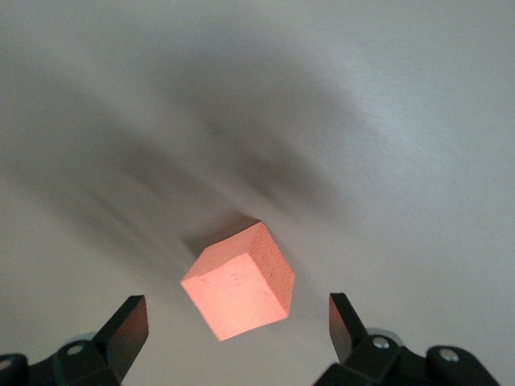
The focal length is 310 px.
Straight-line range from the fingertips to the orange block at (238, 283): 63 millimetres.
